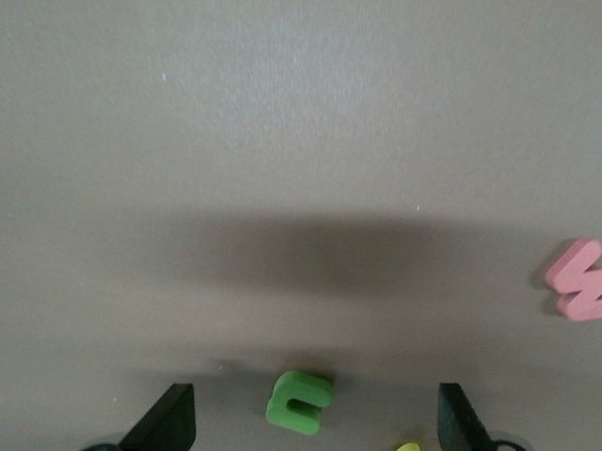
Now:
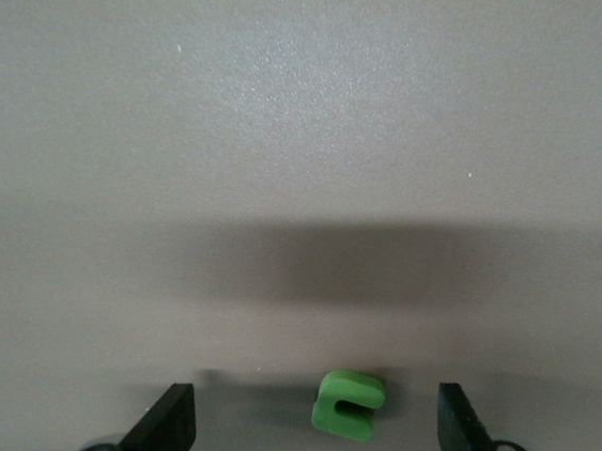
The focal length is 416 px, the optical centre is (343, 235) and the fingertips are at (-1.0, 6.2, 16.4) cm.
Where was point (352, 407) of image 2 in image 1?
[302, 404]
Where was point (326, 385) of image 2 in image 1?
[281, 384]
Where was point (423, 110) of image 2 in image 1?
[391, 128]
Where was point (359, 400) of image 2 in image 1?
[309, 399]
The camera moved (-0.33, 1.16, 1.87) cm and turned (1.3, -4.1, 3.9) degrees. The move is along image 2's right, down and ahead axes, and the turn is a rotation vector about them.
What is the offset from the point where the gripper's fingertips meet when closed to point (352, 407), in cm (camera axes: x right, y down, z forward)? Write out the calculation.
In image 1: (302, 404)
Lens distortion: small
Corrected for the turn = (302, 404) rotated by (-1.3, 4.1, -3.9) degrees = (344, 416)
Shift in y = 416 − 407 = 9 px, too small to triangulate
Depth by eye ≈ 16.5 cm
Right of the camera = (x − centre x) × depth / focal length = (352 − 343) × 16.5 / 416 = 0.4 cm
Down from the camera = (y − centre y) × depth / focal length = (407 − 235) × 16.5 / 416 = 6.8 cm
From the fingertips = (right, down, depth) − fingertips = (0.4, 6.8, 16.5) − (-1.0, 6.2, 16.4) = (1.4, 0.6, 0.1) cm
Is that point where the fingertips would close? yes
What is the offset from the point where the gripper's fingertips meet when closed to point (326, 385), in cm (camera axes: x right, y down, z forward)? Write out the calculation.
In image 1: (281, 384)
Lens distortion: small
Corrected for the turn = (281, 384) rotated by (-1.3, 4.1, -3.9) degrees = (321, 396)
Shift in y = 396 − 385 = 11 px
Pixels from centre = 396 − 235 = 161 px
Depth = (focal length × move down − pixels from centre × move ahead) / shift = (416 × 1.16 − 161 × 1.87) / 11 = (482.56 − 301.07) / 11 = 181.49 / 11 = 16.5 cm
Right of the camera = (x − centre x) × depth / focal length = (326 − 343) × 16.5 / 416 = -0.7 cm
Down from the camera = (y − centre y) × depth / focal length = (385 − 235) × 16.5 / 416 = 5.9 cm
From the fingertips = (right, down, depth) − fingertips = (-0.7, 5.9, 16.5) − (-1.0, 6.2, 16.4) = (0.3, -0.3, 0.1) cm
Is that point where the fingertips would close? yes
